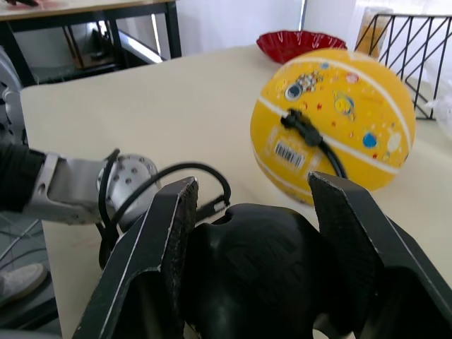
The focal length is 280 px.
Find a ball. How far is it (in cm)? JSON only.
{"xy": [357, 102], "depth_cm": 23.3}
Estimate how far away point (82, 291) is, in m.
0.28
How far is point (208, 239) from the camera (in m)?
0.07
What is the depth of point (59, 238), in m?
0.32
